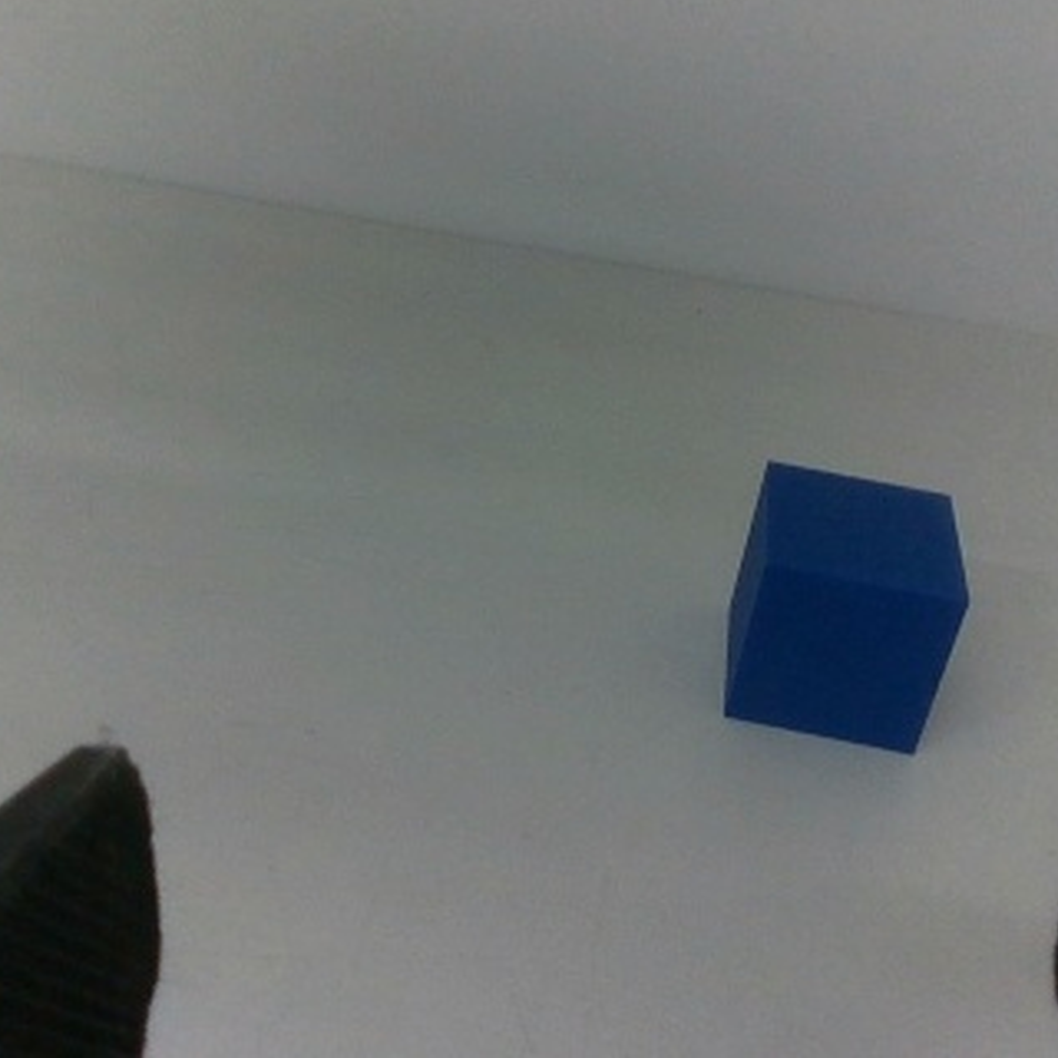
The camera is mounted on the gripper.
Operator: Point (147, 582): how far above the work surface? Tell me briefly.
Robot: Its height is 0.0 inches.
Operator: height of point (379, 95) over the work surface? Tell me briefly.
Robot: Its height is 2.2 inches.
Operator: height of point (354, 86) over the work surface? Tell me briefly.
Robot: Its height is 2.2 inches.
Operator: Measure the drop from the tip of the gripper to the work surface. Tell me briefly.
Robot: The tips are 6.2 inches up.
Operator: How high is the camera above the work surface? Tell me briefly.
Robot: It's 9.6 inches up.
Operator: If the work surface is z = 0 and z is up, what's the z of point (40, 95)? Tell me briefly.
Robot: It's 1.2 inches up.
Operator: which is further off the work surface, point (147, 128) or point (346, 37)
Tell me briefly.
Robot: Point (346, 37) is higher.
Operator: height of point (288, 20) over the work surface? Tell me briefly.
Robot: Its height is 3.1 inches.
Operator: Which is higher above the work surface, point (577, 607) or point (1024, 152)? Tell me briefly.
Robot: Point (1024, 152) is higher.
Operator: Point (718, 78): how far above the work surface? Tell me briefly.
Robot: Its height is 3.3 inches.
